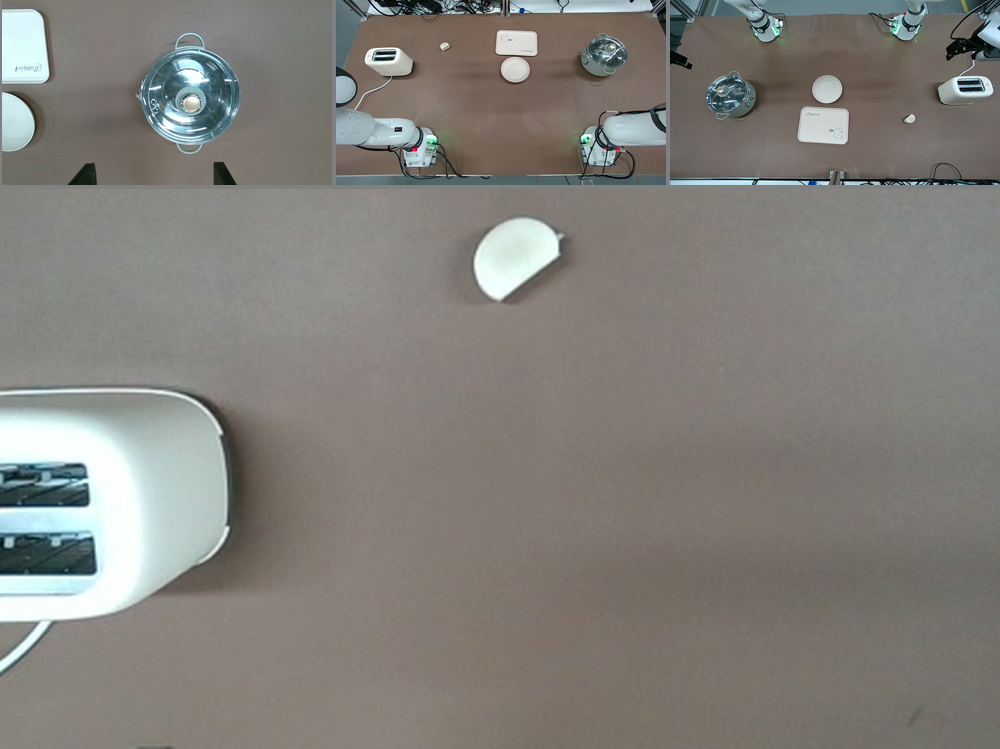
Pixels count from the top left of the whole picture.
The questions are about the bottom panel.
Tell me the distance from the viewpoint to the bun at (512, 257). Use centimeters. The camera is 58.5 centimeters from the bun at (512, 257).
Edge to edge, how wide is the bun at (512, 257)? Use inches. roughly 1.8 inches
